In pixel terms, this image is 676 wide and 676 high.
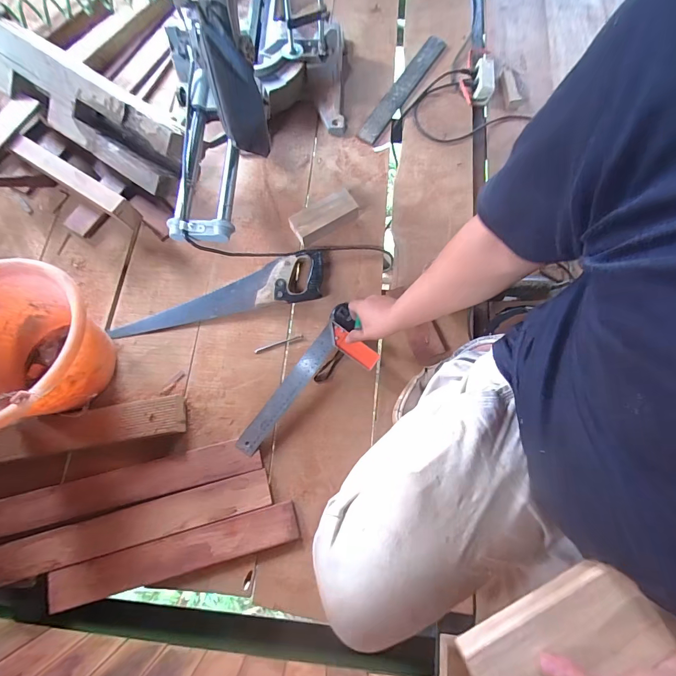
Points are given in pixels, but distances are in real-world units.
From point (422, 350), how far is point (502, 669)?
1.744 feet

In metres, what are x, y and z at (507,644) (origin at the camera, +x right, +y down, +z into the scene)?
(0.133, 0.241, 0.280)

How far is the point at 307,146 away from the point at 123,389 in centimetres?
71.2

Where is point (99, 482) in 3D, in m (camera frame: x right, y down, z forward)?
(-0.445, 0.270, 0.657)

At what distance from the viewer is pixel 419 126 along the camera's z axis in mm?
912

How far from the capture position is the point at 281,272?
770 millimetres

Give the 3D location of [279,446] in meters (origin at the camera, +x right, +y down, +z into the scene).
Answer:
(-0.115, 0.214, 0.698)

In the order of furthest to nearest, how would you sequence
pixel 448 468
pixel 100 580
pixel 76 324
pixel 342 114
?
1. pixel 342 114
2. pixel 100 580
3. pixel 76 324
4. pixel 448 468

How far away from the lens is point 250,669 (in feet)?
1.792

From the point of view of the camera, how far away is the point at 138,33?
3.212ft

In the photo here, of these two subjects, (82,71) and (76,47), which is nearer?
(82,71)

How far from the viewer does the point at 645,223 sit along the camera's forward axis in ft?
0.532

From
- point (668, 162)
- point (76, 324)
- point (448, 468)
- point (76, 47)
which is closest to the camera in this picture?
point (668, 162)

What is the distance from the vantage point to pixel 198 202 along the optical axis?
33.15 inches

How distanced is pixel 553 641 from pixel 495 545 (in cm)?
8.2

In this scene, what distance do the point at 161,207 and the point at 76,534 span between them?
2.266 ft

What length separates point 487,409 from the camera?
366 millimetres

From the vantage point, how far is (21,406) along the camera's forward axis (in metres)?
0.513

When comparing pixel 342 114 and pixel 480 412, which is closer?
pixel 480 412

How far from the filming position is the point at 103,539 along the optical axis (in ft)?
2.066

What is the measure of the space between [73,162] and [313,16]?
660 millimetres

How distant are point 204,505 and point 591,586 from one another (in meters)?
0.584

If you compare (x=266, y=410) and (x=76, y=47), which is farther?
(x=76, y=47)
